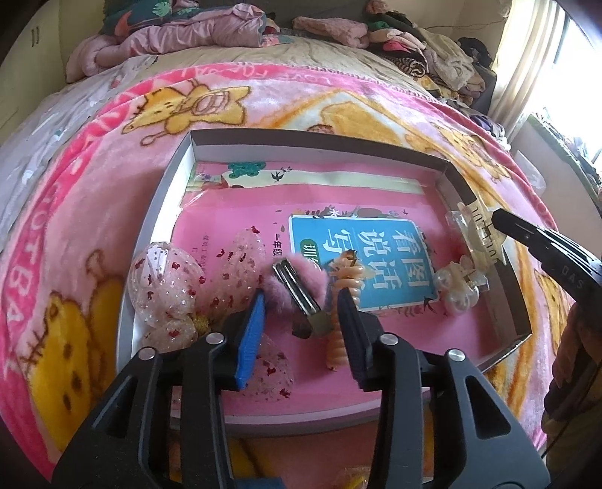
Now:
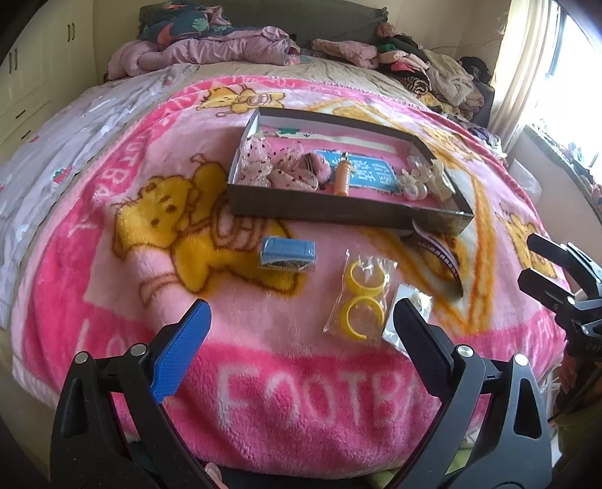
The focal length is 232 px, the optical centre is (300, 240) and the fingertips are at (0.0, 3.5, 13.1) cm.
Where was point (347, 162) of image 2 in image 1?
[354, 256]
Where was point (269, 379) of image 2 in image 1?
out of view
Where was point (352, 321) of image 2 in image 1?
out of view
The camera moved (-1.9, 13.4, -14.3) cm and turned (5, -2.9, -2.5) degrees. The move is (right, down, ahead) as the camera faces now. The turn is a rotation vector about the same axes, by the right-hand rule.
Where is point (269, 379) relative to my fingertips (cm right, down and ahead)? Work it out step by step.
In image 1: out of view, so can't triangulate
Estimated depth ≈ 14.3 cm
Right of the camera ≈ -2.2 cm
Down from the camera ≈ 9.9 cm
Offset = (right, down, depth) - fingertips = (-2.2, 9.9, 14.3) - (0.0, 3.5, 13.1) = (-2.2, 6.4, 1.2) cm
Between the fingers? no
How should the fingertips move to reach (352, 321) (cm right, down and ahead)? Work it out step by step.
In image 1: out of view, so can't triangulate
Estimated depth ≈ 17.5 cm
Right of the camera ≈ 4.2 cm
Down from the camera ≈ 6.5 cm
Offset = (right, down, depth) - fingertips = (4.2, 6.5, 17.5) - (0.0, 3.5, 13.1) = (4.2, 3.0, 4.4) cm
Between the fingers? no
